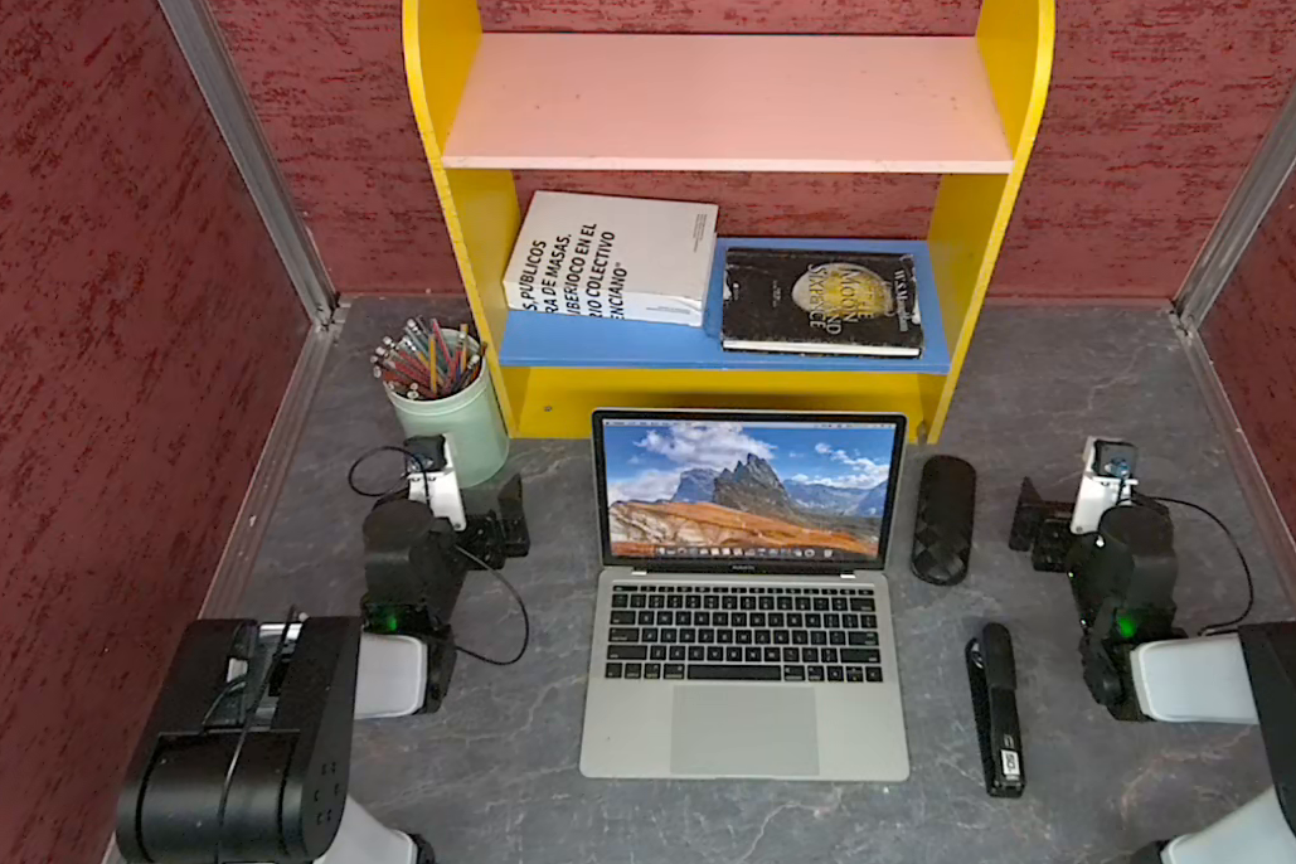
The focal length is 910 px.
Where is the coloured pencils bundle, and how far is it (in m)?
(428, 359), 0.967 m
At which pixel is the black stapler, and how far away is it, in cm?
(1004, 765), 82.1 cm
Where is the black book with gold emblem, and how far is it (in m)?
(820, 304), 1.009 m
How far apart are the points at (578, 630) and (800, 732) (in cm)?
24.5
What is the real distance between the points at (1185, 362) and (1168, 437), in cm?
14.9
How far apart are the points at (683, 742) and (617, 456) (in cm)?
27.6
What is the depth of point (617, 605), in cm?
94.4
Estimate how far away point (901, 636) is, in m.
0.934
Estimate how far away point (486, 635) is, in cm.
93.2
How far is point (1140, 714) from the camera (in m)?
0.690
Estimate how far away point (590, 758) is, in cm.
84.6
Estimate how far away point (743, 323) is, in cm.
98.6
